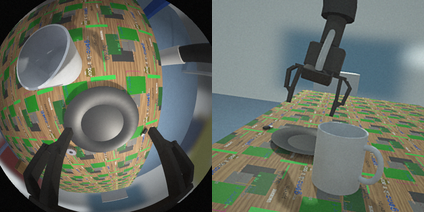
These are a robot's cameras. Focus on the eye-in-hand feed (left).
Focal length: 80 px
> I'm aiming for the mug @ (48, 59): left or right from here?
left
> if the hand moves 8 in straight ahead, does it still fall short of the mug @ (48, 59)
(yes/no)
no
